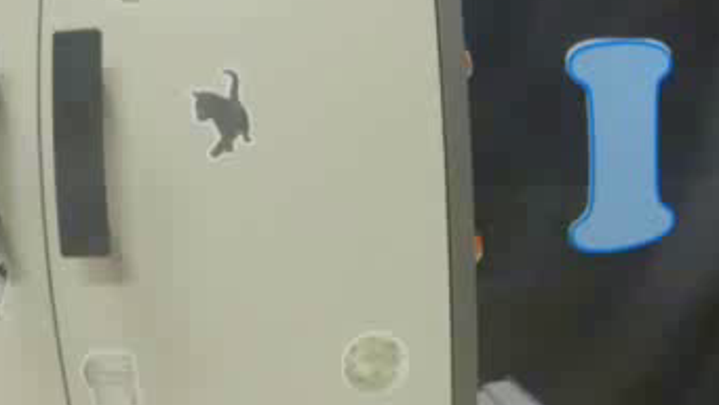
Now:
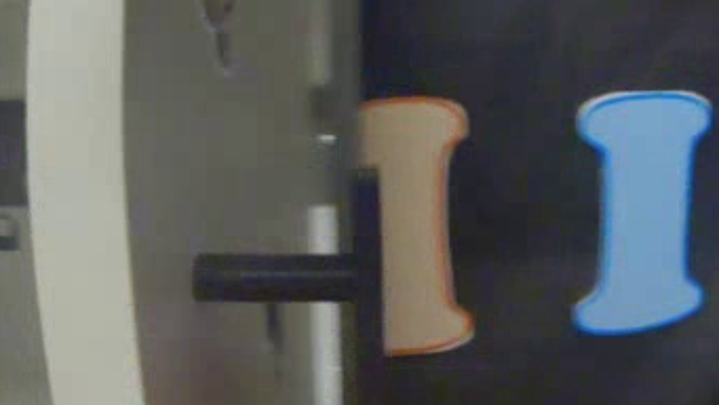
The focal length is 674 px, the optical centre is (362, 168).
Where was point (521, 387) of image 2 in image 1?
[525, 302]
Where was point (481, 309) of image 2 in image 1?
[489, 231]
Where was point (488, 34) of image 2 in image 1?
out of view
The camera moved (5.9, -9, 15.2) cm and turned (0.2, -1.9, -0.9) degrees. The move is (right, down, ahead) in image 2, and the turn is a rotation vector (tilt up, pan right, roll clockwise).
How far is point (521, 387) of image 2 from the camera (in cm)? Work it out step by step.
Match in image 1: (525, 302)
Lens distortion: too large to triangulate
Depth: about 72.2 cm
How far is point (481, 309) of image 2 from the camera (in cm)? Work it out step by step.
Match in image 1: (489, 231)
Lens distortion: too large to triangulate
Depth: about 71.2 cm
